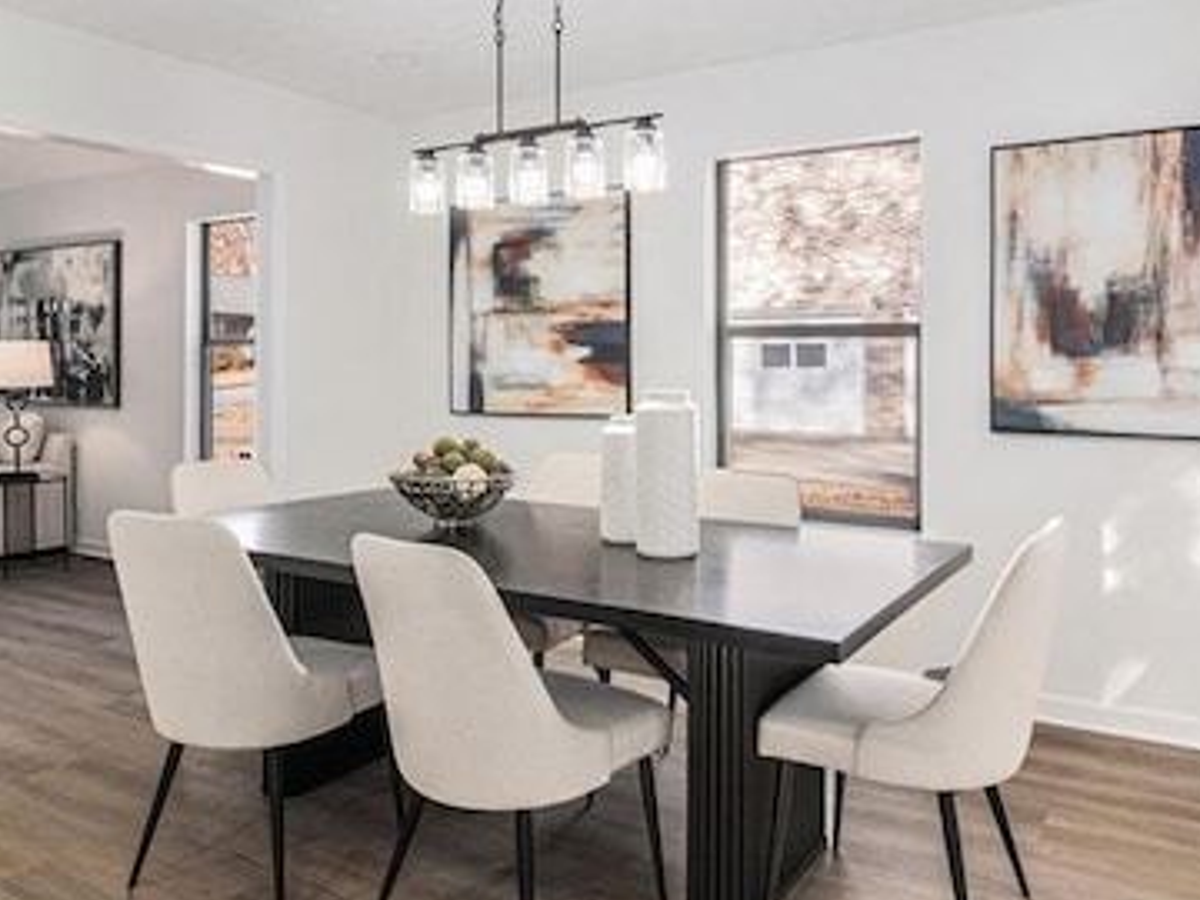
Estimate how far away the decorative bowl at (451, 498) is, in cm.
277.1
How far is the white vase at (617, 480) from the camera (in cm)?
265.0
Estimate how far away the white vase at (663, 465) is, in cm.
246.9
